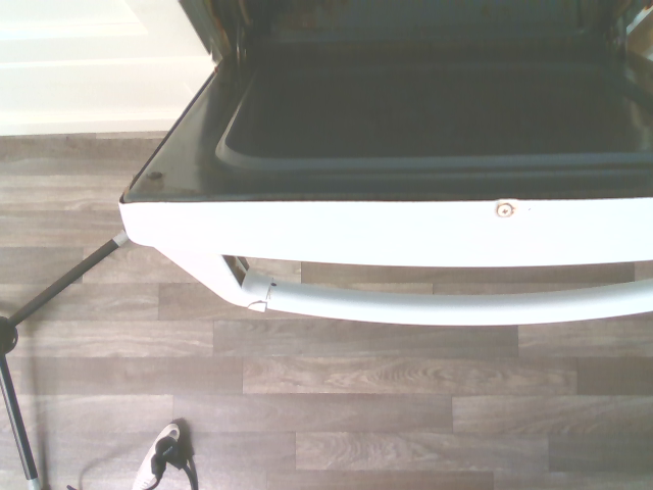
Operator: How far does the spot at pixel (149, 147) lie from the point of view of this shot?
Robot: about 112.3 centimeters
